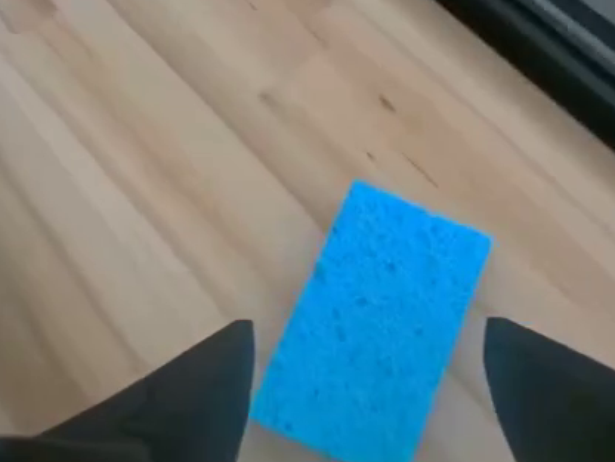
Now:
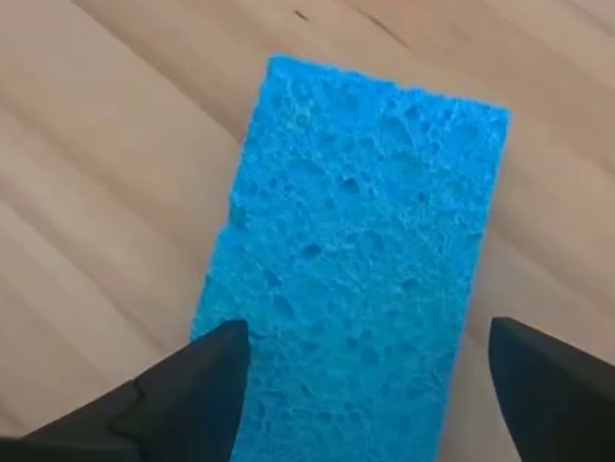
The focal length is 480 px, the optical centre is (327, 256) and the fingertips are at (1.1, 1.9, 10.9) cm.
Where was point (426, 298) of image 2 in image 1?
[428, 342]
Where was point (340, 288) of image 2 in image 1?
[376, 328]
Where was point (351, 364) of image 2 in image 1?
[377, 374]
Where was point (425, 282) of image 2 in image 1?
[428, 332]
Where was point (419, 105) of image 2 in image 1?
[438, 226]
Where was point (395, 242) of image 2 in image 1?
[413, 305]
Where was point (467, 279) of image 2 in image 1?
[453, 332]
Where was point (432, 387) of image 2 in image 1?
[423, 397]
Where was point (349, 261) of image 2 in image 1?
[384, 312]
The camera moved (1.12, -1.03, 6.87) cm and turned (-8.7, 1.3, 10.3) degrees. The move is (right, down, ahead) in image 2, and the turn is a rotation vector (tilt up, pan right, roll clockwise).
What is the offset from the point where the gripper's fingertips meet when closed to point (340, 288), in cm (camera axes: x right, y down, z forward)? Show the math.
Same point in image 1: (376, 328)
Lens distortion: small
Without the rotation = (376, 328) rotated by (8.7, -1.3, -10.3) degrees = (370, 246)
Parallax in y = 246 - 288 = -42 px
Pixels from centre = 246 - 256 = -10 px
Depth = (focal length * move down - pixels from centre * move ahead) / parallax = (480 * (-1.03) - (-10) * 6.87) / (-42) = (-494.4 - (-68.7)) / (-42) = -425.7 / (-42) = 10.1 cm
Right of the camera = (x - centre x) * depth / focal length = (340 - 327) * 10.1 / 480 = 0.3 cm
Down from the camera = (y - centre y) * depth / focal length = (288 - 256) * 10.1 / 480 = 0.7 cm
Offset = (right, down, depth) - fingertips = (0.3, 0.7, 10.1) - (1.1, 1.9, 10.9) = (-0.8, -1.2, -0.8) cm
Between the fingers? maybe
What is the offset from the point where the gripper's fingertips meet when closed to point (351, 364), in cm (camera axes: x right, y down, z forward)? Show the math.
Same point in image 1: (377, 374)
Lens distortion: small
Without the rotation = (377, 374) rotated by (8.7, -1.3, -10.3) degrees = (378, 290)
Parallax in y = 290 - 364 = -74 px
Pixels from centre = 290 - 256 = 34 px
Depth = (focal length * move down - pixels from centre * move ahead) / parallax = (480 * (-1.03) - 34 * 6.87) / (-74) = (-494.4 - 233.58) / (-74) = -727.98 / (-74) = 9.8 cm
Right of the camera = (x - centre x) * depth / focal length = (351 - 327) * 9.8 / 480 = 0.5 cm
Down from the camera = (y - centre y) * depth / focal length = (364 - 256) * 9.8 / 480 = 2.2 cm
Offset = (right, down, depth) - fingertips = (0.5, 2.2, 9.8) - (1.1, 1.9, 10.9) = (-0.6, 0.3, -1.1) cm
Between the fingers? yes
